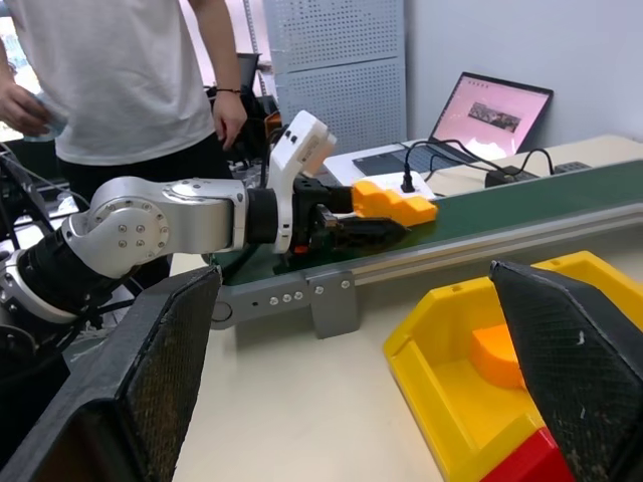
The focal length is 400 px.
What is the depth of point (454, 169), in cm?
71.1
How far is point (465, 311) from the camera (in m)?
0.296
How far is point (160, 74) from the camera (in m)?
0.835
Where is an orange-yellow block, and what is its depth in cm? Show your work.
Location: (374, 201)
Edges: (353, 196), (436, 214)
Apparent size = √((436 - 353)² + (214 - 196)²) = 85 px
Physical size ≈ 8.2 cm
Depth = focal length × physical size / apparent size = 400 × 8.2 / 85 = 38.6 cm
